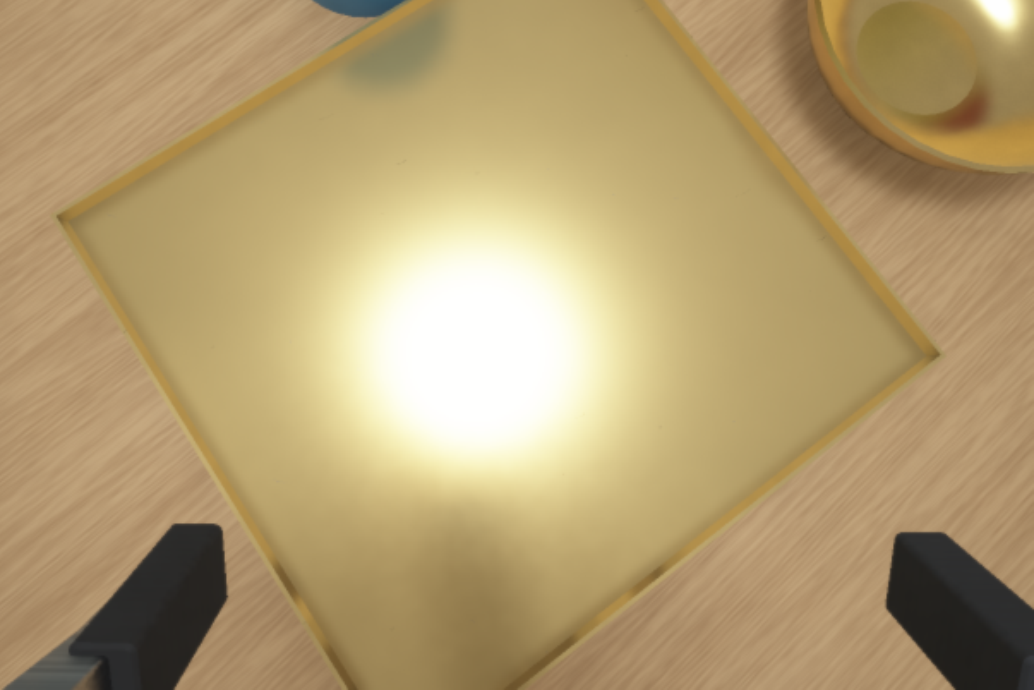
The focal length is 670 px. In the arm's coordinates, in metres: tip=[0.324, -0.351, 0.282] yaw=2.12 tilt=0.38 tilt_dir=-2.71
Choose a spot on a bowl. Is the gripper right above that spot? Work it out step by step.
Bowl: at (933, 14)
Going straight down, the gripper lands at: (490, 454)
Error right in the image ≈ 0.236 m
Error up in the image ≈ 0.230 m
Image right, in the arm's axes = (cos(yaw), sin(yaw)) = (cos(2.12), sin(2.12)) = (-0.522, 0.853)
Image up, in the arm's axes = (-sin(yaw), cos(yaw)) = (-0.853, -0.522)
Move = error right × image right + error up × image up = 0.236 × (-0.522, 0.853) + 0.230 × (-0.853, -0.522) = (-0.319, 0.081) m
New position = tip + move = (0.324, -0.351) + (-0.319, 0.081) = (0.005, -0.270) m
Length of the move = √((-0.319)² + 0.081²) = 0.329 m
Lined up (within 0.02 m)? 0.329 ≥ 0.02, so no
